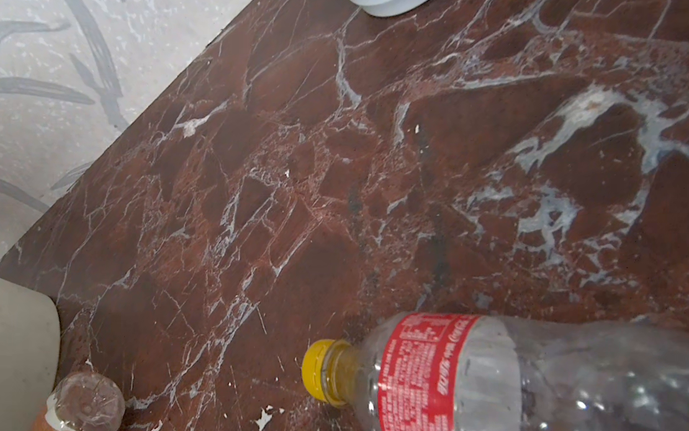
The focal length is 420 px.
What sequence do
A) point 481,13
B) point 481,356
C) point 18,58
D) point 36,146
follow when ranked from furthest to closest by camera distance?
point 36,146 > point 18,58 > point 481,13 > point 481,356

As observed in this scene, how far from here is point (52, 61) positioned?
45.3 centimetres

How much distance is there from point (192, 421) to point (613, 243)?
0.864ft

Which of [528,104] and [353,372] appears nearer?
[353,372]

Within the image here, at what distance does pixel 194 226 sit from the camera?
1.179 feet

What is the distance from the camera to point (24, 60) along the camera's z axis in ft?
1.445

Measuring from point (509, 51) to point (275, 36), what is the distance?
224mm

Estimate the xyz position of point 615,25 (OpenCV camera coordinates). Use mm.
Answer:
(134, -89, 242)

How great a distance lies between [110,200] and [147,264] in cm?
14.0

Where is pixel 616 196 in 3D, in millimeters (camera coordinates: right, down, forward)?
(118, -7, 210)

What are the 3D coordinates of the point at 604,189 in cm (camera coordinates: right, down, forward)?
(11.5, -1.1, 21.4)

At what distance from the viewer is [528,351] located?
0.486 feet

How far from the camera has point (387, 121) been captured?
29.3cm

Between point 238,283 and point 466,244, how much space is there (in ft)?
0.536

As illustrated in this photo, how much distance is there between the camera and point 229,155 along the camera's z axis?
373 millimetres

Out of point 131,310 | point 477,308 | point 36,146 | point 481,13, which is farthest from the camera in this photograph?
point 36,146

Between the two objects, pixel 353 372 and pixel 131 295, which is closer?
pixel 353 372

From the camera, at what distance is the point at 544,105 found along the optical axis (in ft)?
0.799

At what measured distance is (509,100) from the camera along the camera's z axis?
0.255 metres

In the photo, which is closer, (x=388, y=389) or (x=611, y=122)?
(x=388, y=389)

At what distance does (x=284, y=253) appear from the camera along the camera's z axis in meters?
0.294

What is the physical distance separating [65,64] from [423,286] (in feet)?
1.582

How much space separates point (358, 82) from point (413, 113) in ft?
0.191
